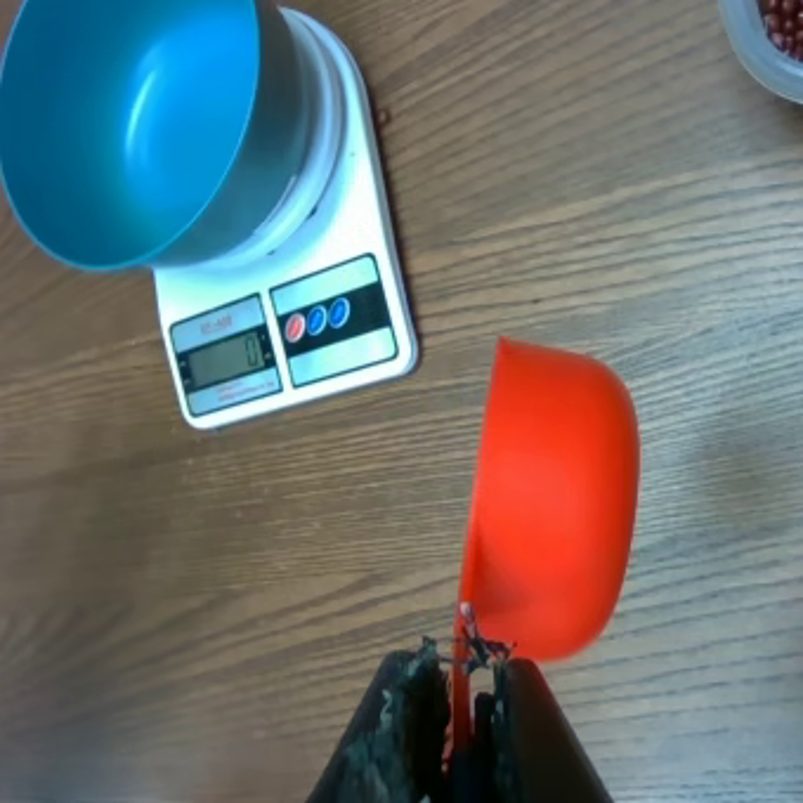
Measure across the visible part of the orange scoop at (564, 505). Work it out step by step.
True size ≈ 2.8 cm
Edge pixels: (473, 492), (634, 516)
Size in the image = √((634 − 473)² + (516 − 492)²) = 163 px
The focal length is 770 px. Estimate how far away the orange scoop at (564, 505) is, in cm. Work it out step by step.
Depth = focal length × true size ÷ size in the image = 770 × 2.8 ÷ 163 = 13.2 cm
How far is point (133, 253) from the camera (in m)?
0.39
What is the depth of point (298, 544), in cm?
42.5
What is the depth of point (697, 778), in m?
0.34
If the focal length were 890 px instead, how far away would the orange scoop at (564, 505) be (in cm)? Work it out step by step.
Depth = focal length × true size ÷ size in the image = 890 × 2.8 ÷ 163 = 15.3 cm
